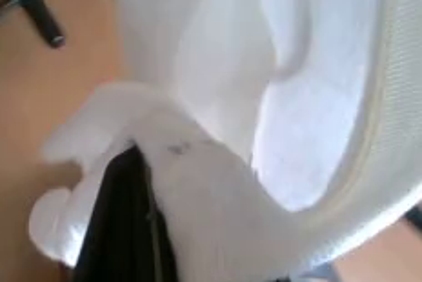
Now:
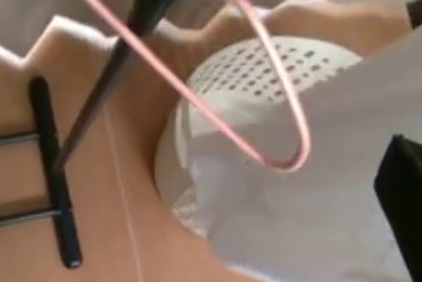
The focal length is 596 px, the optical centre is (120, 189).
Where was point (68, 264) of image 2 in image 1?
[51, 45]
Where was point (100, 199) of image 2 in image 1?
out of view
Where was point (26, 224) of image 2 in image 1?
out of view
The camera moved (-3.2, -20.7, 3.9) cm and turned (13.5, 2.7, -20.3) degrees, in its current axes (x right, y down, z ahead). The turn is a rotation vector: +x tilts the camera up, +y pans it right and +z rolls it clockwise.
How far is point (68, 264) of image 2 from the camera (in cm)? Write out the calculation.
Match in image 1: (51, 45)
Lens distortion: small
Corrected for the turn = (51, 45) rotated by (-13.5, -2.7, 20.3) degrees = (54, 166)
Parallax in y = 166 - 264 = -98 px
Pixels from centre = 166 - 189 = -23 px
Depth = (focal length · move down - pixels from centre · move ahead) / parallax = (596 · (-20.7) - (-23) · 3.9) / (-98) = (-12337.2 - (-89.7)) / (-98) = -12247.5 / (-98) = 125.0 cm
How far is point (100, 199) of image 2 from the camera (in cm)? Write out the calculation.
Match in image 1: out of view, so can't triangulate
Depth ≈ 129.8 cm
